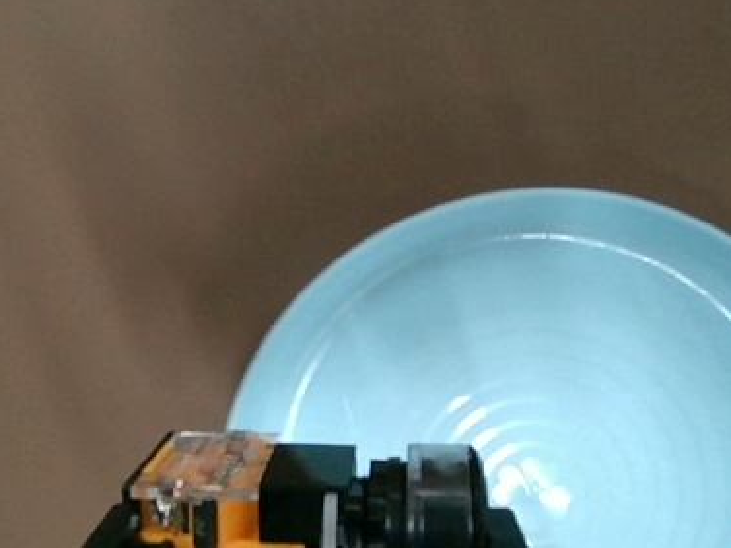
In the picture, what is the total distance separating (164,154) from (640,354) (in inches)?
5.98

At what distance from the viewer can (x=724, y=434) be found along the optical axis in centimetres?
21.4

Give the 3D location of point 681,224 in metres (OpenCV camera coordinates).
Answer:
(0.085, -0.013, 0.202)

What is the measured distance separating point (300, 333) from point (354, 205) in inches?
1.63

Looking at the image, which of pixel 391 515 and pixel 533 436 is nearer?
pixel 391 515

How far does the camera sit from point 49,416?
9.49 inches

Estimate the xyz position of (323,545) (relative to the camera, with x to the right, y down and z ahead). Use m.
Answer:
(-0.007, 0.048, 0.132)

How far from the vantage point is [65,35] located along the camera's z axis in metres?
0.23

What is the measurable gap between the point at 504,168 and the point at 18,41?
0.15m

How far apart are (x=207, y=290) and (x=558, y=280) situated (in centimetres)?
10.5

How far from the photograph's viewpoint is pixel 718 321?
0.688 feet

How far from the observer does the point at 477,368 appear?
21.8cm

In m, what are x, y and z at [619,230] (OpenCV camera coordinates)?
(0.070, -0.012, 0.207)

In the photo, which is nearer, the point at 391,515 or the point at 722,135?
the point at 391,515

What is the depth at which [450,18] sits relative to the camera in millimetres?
216

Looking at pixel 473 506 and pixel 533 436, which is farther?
pixel 533 436

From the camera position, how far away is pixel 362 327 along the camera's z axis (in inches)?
8.59

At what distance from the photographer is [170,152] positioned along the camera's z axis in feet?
0.75

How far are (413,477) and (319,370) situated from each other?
0.08 meters

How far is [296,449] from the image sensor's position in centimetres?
15.2

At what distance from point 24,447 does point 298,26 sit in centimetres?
16.0
